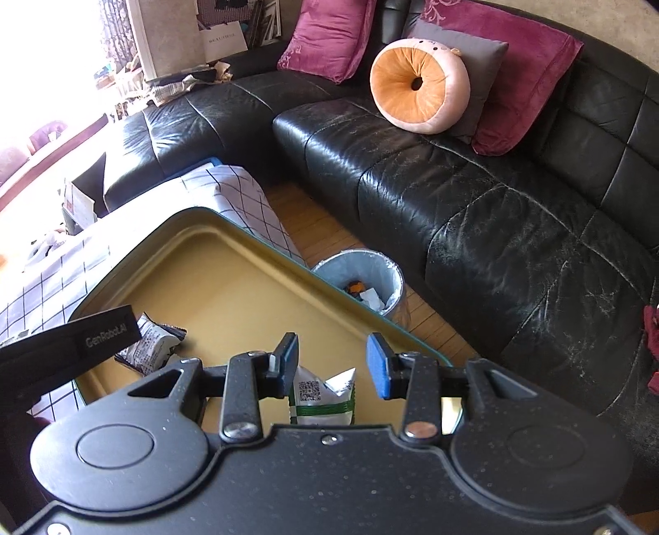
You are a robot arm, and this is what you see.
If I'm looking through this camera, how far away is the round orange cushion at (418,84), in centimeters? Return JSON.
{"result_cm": 83.6}
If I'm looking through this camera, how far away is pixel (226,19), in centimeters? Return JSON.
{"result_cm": 147.9}
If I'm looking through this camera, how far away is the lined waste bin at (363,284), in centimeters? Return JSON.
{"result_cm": 78.8}
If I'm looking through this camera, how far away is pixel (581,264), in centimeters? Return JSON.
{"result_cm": 51.5}
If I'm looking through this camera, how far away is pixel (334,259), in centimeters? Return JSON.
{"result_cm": 76.3}
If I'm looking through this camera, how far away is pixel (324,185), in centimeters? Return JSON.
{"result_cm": 93.4}
